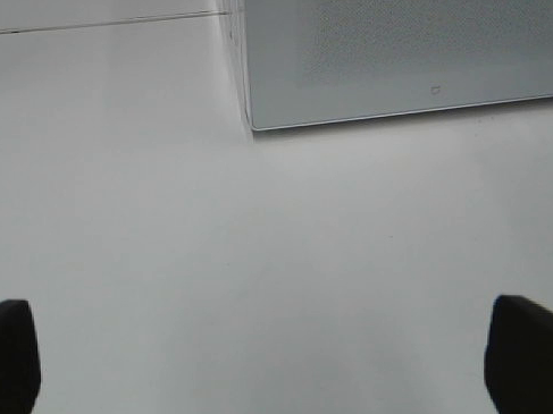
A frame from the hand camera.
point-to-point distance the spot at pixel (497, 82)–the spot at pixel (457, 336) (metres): 0.226
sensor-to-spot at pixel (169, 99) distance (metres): 0.549
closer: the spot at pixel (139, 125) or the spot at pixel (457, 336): spot at pixel (457, 336)
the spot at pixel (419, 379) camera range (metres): 0.362
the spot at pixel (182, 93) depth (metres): 0.554
